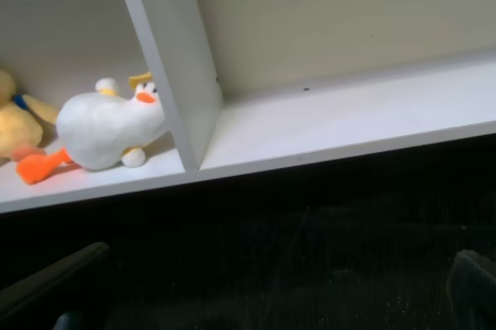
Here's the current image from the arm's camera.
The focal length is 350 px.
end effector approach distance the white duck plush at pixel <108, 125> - 21 centimeters
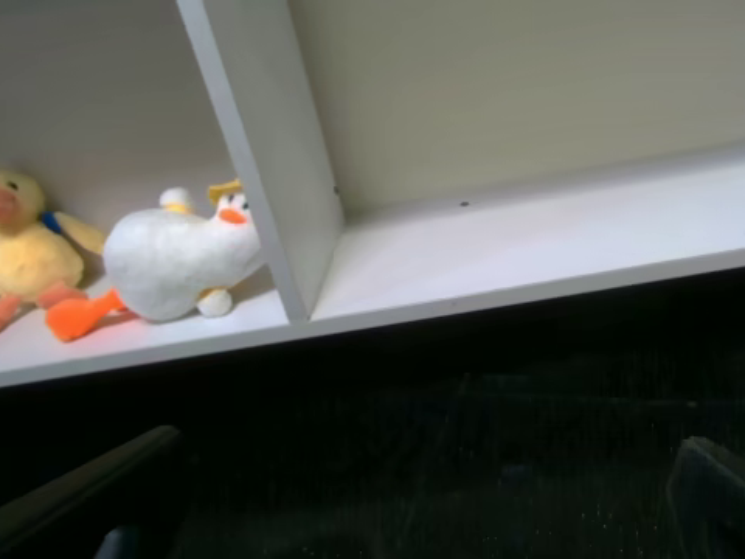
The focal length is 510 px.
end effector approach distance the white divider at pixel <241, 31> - 24 centimeters
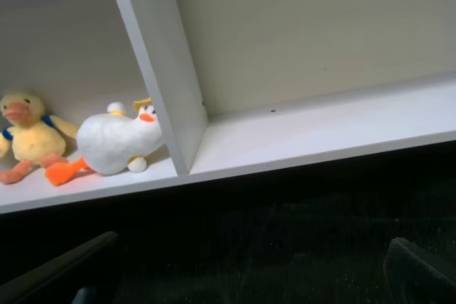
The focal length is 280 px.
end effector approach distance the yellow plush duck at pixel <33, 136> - 28 centimeters
